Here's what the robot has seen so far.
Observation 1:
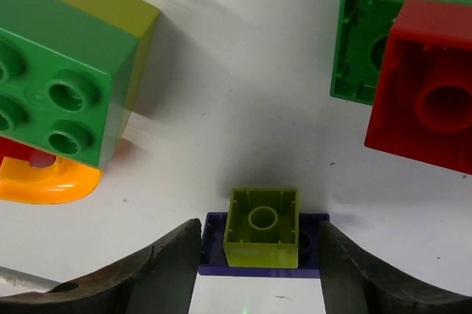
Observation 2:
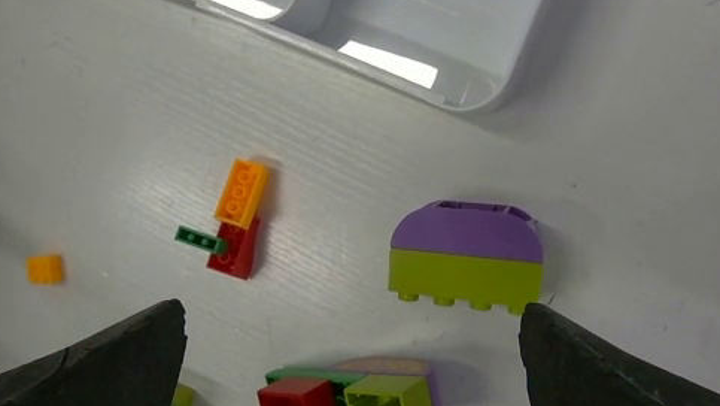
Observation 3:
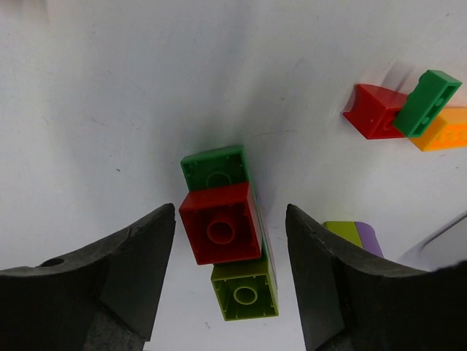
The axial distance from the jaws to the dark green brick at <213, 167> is 1.3 centimeters.
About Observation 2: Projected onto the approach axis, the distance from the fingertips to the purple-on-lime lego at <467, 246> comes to 7.3 centimeters.
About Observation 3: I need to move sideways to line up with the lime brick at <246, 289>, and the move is 1.0 centimeters to the right.
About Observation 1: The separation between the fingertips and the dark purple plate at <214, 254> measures 2.9 centimeters.
